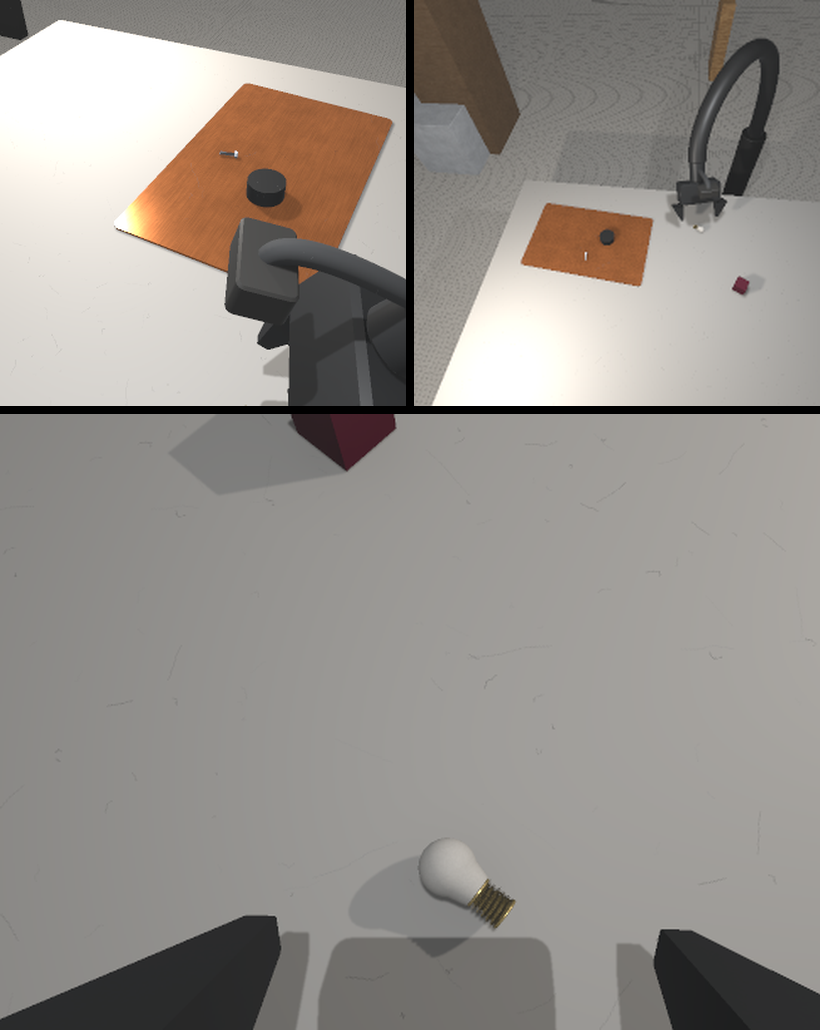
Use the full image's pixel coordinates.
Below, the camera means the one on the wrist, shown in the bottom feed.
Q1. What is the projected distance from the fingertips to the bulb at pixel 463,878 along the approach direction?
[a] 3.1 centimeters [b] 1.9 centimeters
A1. a

